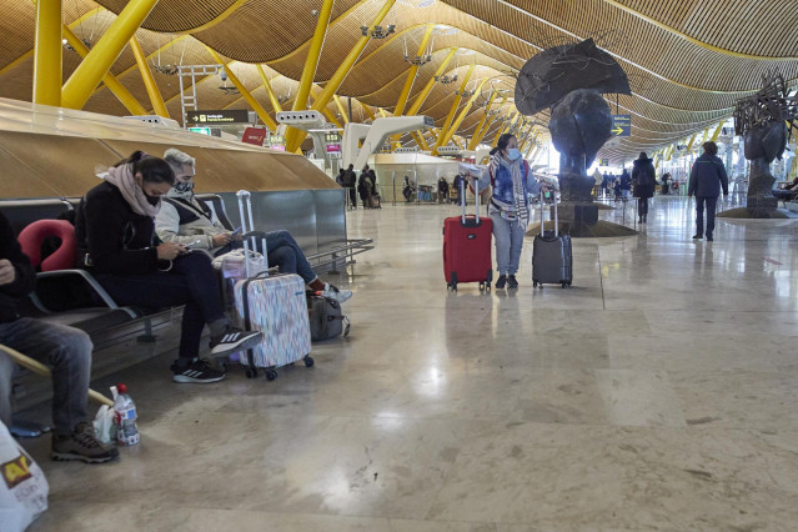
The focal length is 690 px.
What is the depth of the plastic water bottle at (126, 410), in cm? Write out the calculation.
Endpoints: (121, 383), (129, 446)
Physical span: about 28.0 cm
Apparent span = sqrt((129 - 121)^2 + (446 - 383)^2) = 64 px
Depth = focal length * physical span / apparent span = 690 * 28.0 / 64 = 301.9 cm
